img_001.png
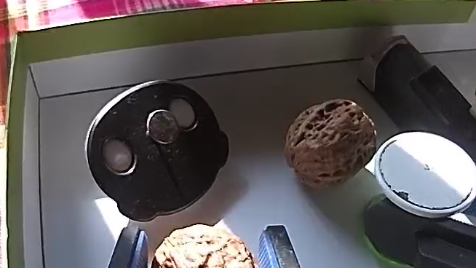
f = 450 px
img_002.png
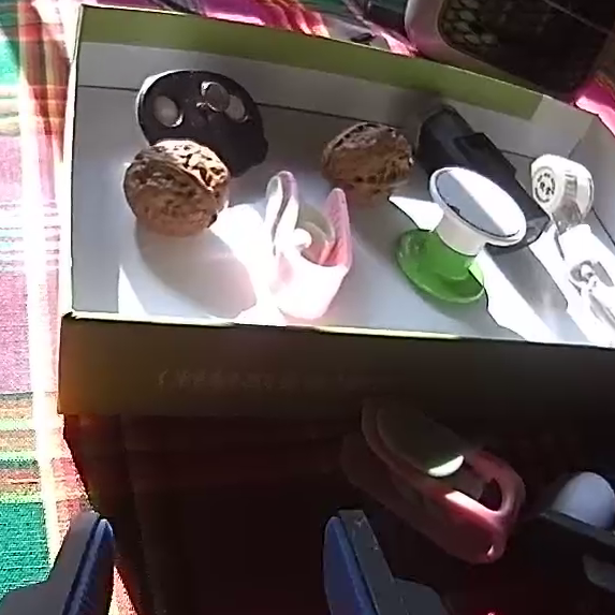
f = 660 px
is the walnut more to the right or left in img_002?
left
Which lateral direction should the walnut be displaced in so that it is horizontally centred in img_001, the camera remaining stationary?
left
